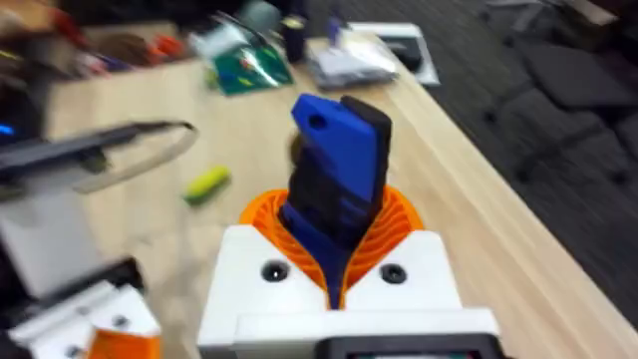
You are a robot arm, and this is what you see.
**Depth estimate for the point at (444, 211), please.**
24.6 inches

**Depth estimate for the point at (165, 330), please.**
19.1 inches

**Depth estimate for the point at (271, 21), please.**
45.7 inches

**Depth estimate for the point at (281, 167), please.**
26.6 inches

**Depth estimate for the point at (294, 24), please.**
32.6 inches

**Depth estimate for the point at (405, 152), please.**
28.0 inches

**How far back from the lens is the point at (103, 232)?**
22.6 inches

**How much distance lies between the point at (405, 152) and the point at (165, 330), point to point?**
19.7 inches

